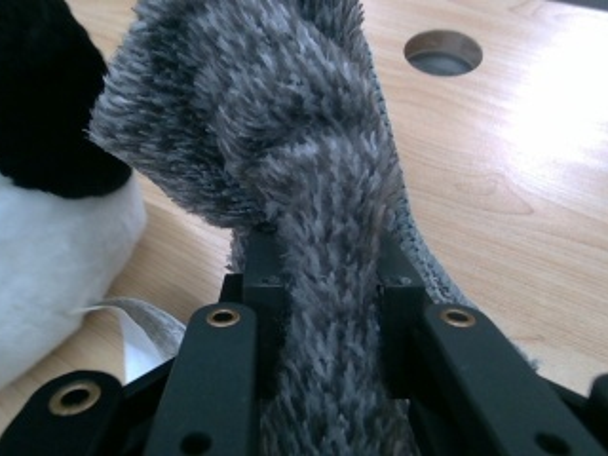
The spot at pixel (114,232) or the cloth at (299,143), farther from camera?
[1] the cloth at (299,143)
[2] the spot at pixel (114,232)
2

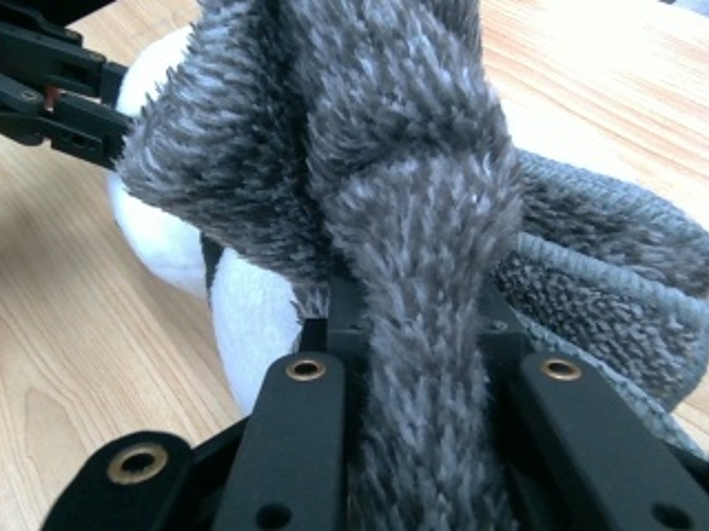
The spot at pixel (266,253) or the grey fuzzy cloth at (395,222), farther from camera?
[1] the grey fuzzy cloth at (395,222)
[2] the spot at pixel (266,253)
2

